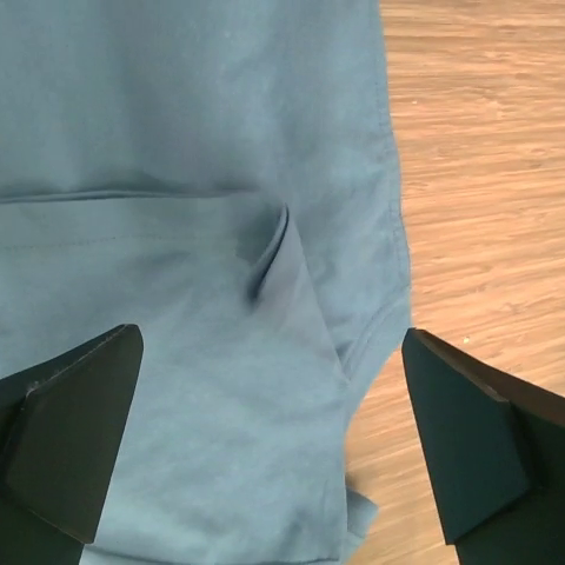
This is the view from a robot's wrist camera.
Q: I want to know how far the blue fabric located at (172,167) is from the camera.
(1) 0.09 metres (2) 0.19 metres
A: 2
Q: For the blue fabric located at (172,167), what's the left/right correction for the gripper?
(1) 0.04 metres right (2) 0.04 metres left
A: 2
